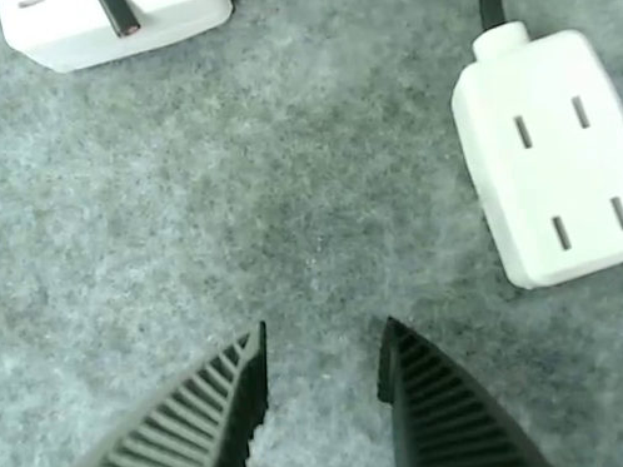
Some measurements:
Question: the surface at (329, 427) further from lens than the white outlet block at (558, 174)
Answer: Yes

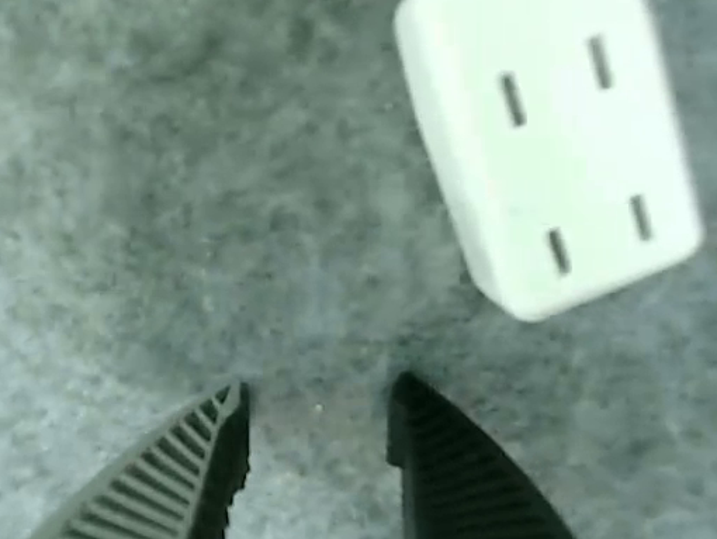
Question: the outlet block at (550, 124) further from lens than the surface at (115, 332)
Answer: No

